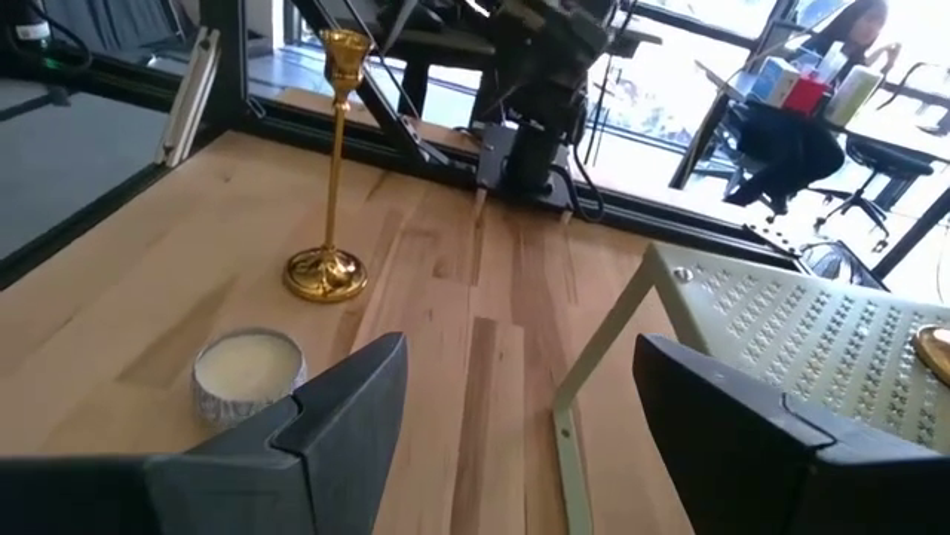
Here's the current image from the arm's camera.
Should a rope on the low round cup be pulled leftwards to centre it in the frame?
No.
If the gripper swept sideways toward the low round cup, which of its sides, left or right, would the gripper reach first, as seen from the camera?
Right.
